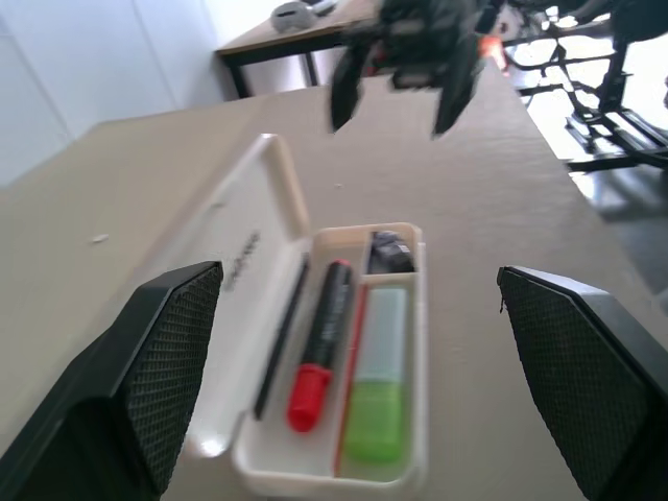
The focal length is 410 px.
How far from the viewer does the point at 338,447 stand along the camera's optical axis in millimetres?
191

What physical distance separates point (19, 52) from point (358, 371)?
0.870 m

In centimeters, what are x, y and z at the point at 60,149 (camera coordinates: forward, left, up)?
(79.7, 53.4, 20.1)

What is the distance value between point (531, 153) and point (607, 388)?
0.388 m

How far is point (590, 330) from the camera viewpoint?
0.223 feet

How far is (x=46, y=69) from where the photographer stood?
770 millimetres

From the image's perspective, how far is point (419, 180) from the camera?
15.80 inches

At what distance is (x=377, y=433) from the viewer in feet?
0.609

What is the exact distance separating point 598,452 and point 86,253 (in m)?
0.463

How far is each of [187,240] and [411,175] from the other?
28.2cm

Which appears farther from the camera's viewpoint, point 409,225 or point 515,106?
point 515,106

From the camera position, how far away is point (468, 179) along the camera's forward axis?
385 mm

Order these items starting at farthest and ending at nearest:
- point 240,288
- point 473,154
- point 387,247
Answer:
point 473,154 → point 387,247 → point 240,288

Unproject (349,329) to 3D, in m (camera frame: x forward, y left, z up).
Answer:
(0.256, -0.010, -0.048)

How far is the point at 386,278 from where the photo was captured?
27.5 cm

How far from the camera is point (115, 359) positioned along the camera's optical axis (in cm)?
6.1

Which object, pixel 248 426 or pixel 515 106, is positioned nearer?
pixel 248 426

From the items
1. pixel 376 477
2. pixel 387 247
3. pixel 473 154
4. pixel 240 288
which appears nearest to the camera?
pixel 376 477

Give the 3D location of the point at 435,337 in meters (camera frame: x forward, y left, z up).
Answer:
(0.234, -0.058, -0.049)

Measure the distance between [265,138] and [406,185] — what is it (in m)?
0.167

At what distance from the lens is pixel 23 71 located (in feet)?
2.392

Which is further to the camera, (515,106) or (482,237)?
(515,106)

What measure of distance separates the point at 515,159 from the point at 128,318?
0.404m
